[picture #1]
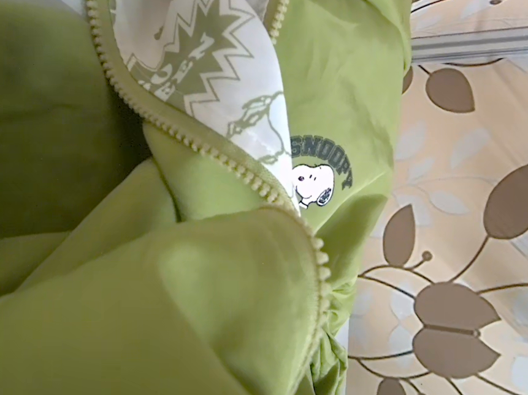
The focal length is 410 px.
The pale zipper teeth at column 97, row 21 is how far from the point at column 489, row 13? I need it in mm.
686
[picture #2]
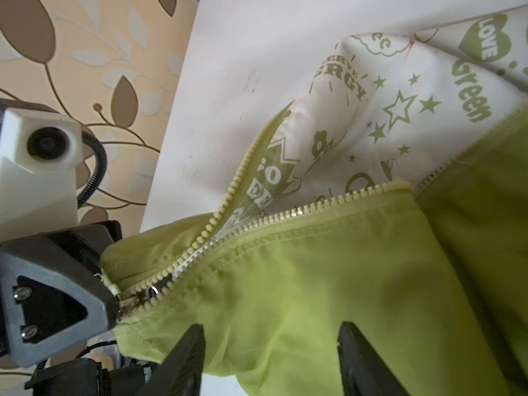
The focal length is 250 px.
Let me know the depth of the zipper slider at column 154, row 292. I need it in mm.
146
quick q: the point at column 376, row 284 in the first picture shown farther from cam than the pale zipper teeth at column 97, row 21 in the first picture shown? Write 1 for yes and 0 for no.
1
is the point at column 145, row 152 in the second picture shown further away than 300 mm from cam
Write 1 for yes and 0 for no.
1
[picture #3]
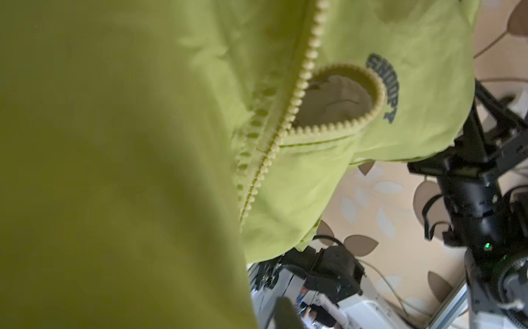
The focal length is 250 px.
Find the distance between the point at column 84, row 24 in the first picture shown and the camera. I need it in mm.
164
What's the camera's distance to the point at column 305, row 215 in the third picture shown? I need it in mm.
170
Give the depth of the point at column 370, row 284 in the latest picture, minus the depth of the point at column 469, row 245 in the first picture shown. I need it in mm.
-253
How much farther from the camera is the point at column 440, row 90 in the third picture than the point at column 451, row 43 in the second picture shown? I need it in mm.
51
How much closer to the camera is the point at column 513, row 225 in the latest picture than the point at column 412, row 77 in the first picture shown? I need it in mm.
447
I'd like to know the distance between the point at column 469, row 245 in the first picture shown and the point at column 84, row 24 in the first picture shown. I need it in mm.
717
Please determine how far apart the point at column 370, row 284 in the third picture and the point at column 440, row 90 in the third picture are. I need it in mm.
360
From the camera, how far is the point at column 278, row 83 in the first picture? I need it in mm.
160
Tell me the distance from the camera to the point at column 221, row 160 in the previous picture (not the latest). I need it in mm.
410
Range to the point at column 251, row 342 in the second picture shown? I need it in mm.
178
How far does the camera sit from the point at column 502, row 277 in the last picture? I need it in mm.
328
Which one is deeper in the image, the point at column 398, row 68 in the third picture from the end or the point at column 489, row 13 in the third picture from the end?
point at column 489, row 13 in the third picture from the end
